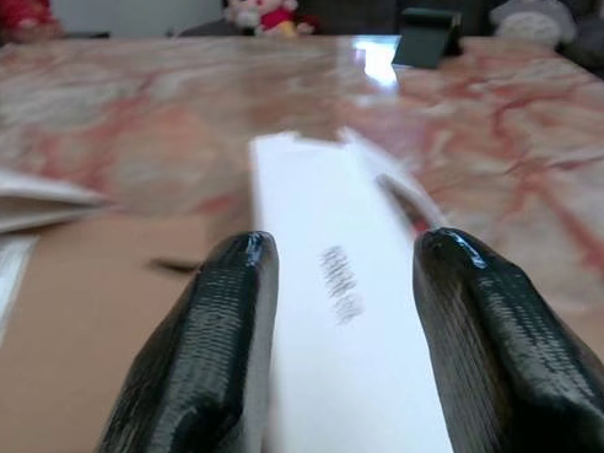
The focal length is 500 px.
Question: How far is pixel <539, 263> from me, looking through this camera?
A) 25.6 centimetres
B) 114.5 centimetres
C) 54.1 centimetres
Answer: A) 25.6 centimetres

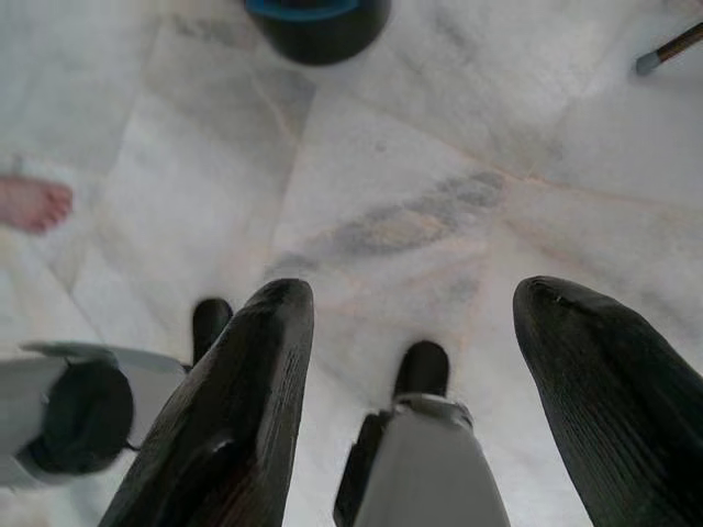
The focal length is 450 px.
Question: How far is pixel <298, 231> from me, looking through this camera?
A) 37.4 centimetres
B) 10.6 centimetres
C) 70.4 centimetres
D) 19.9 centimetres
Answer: C) 70.4 centimetres

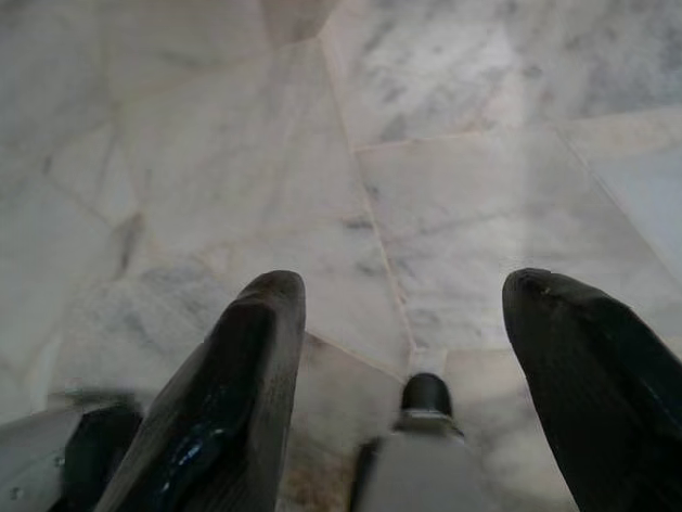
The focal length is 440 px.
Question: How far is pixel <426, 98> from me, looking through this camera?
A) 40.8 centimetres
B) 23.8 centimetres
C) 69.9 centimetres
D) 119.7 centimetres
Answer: C) 69.9 centimetres

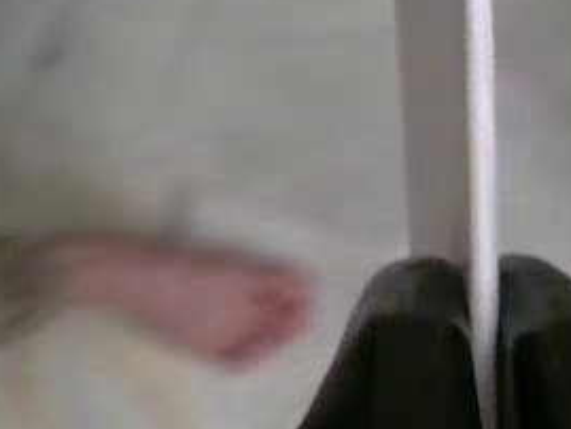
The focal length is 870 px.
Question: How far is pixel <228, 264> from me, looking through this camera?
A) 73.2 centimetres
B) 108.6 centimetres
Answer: A) 73.2 centimetres

